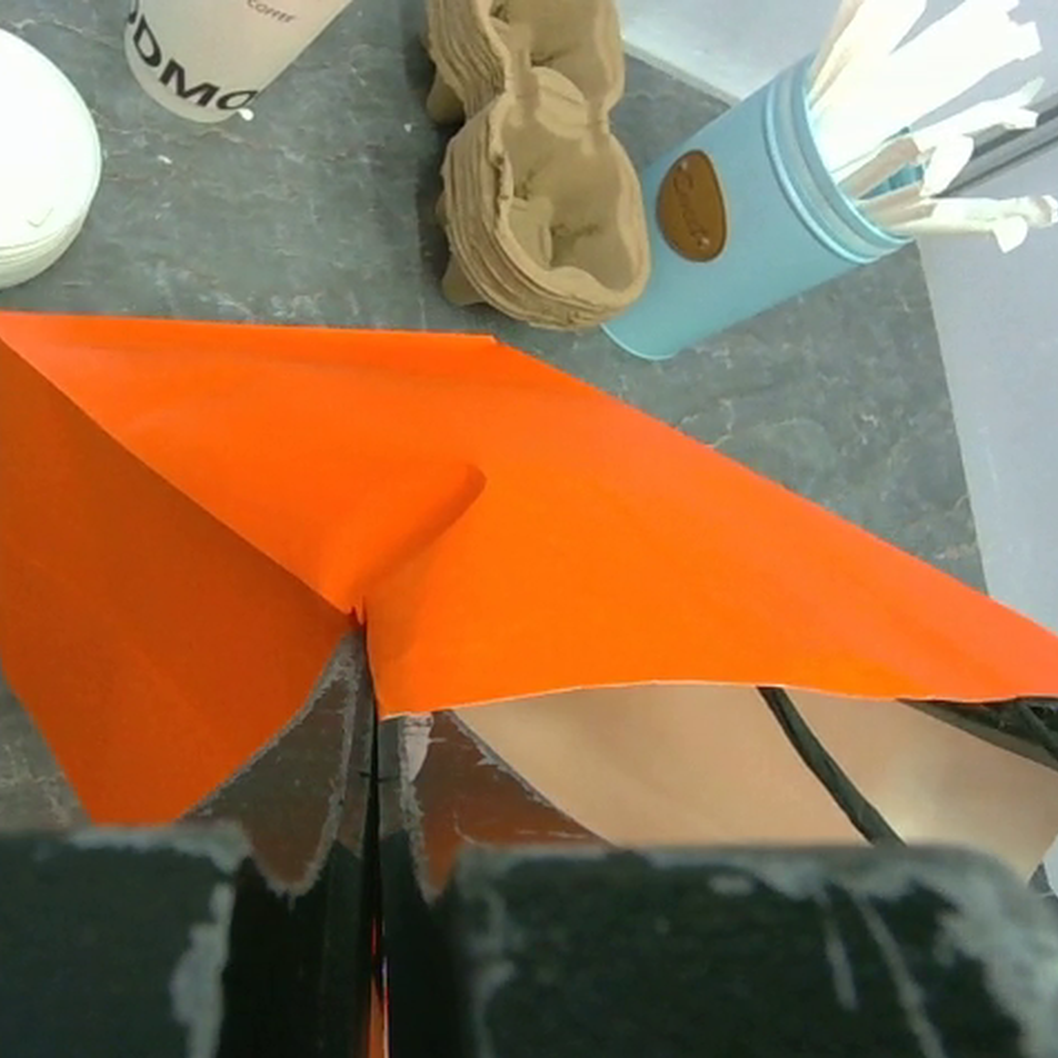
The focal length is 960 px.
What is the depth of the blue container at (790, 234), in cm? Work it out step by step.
Physical size ~ 9.6 cm
Edge pixels: (678, 148), (767, 307)
Size in the image = sqrt((767 - 678)**2 + (307 - 148)**2) = 182 px
Depth = focal length * physical size / size in the image = 960 * 9.6 / 182 = 50.6 cm
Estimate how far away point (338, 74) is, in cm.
49.5
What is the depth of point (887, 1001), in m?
0.030
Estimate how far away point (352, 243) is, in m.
0.476
